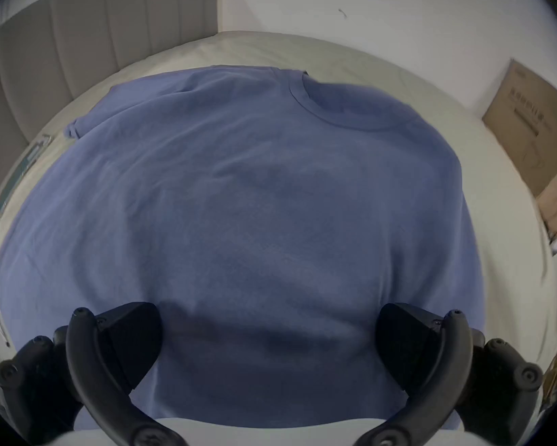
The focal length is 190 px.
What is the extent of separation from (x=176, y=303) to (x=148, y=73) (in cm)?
41.4

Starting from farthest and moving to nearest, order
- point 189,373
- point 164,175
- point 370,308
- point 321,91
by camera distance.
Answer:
point 321,91
point 164,175
point 370,308
point 189,373

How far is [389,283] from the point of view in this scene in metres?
0.097

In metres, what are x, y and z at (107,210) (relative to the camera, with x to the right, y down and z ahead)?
(-0.120, -0.007, 0.100)

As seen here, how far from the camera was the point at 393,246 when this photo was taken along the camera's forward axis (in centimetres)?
10.4

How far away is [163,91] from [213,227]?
0.232m

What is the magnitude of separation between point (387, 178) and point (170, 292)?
6.04 inches

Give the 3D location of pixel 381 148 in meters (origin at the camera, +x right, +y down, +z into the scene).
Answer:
(0.088, -0.061, 0.141)

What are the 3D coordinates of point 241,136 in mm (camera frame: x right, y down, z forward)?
(-29, -67, 138)

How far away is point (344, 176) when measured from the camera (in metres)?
0.121

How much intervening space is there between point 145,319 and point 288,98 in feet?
0.725

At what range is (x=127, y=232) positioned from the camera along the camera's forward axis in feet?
0.301

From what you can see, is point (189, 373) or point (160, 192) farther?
point (160, 192)

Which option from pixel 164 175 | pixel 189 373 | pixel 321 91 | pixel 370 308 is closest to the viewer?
pixel 189 373

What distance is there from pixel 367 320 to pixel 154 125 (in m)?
0.219

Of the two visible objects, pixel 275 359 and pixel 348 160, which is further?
pixel 348 160

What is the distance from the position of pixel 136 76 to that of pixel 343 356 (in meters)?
0.499

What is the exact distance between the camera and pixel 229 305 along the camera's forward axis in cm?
8.3

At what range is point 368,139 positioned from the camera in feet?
0.487

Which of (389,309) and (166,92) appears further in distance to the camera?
(166,92)

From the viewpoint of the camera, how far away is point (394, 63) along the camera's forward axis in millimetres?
588

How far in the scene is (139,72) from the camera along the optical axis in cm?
25.0

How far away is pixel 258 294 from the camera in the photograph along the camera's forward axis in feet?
0.285
